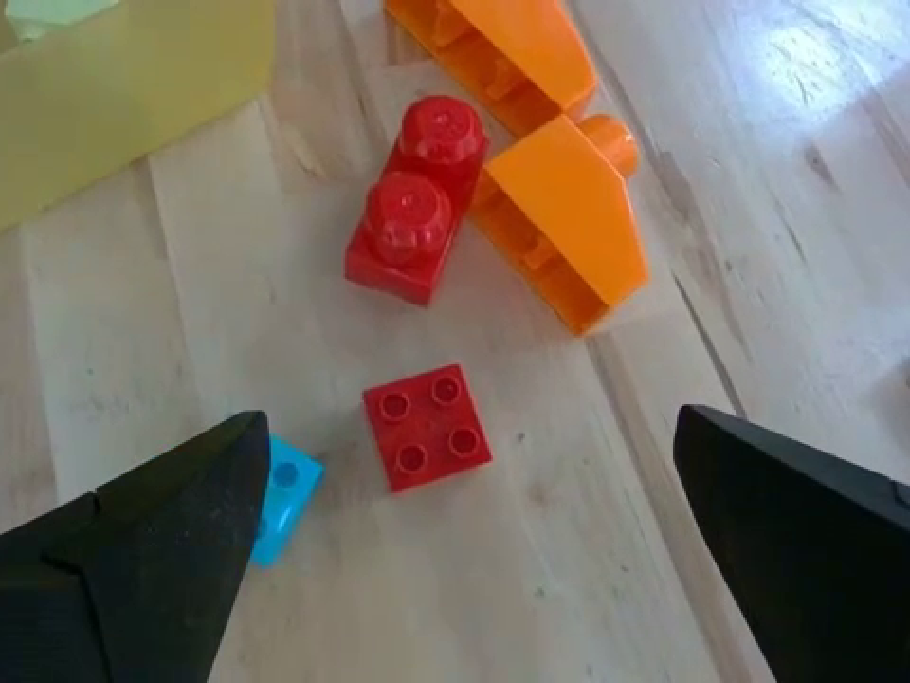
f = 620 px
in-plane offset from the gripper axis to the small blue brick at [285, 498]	Left: 51mm and down: 47mm
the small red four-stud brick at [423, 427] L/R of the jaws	Left
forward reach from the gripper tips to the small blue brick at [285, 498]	50mm
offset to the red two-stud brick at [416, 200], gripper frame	Left: 15mm, up: 29mm and forward: 96mm
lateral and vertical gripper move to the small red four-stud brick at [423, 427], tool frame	Left: 12mm and down: 34mm
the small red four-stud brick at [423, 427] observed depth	185mm
